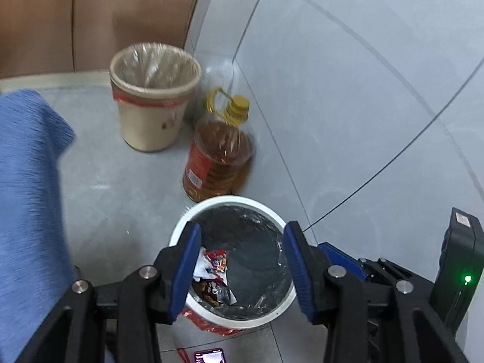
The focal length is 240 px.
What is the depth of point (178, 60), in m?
0.699
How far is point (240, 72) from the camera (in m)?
0.701
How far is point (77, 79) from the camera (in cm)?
76.6
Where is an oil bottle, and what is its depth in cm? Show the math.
Location: (221, 155)
Edges: (193, 141), (252, 156)
Size in pixels = sqrt((252 - 193)^2 + (156 - 141)^2) = 61 px
True size ≈ 15.4 cm
Distance from the camera = focal length * true size / size in pixels = 240 * 15.4 / 61 = 60.6 cm
